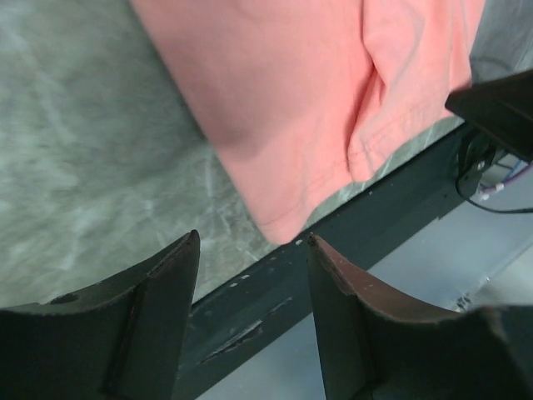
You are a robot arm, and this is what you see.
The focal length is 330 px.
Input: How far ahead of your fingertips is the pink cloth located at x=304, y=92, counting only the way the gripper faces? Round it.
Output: 9 cm
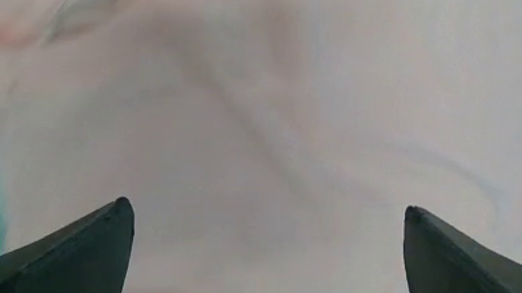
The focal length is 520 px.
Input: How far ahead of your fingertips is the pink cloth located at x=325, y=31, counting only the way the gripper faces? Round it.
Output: 17 cm
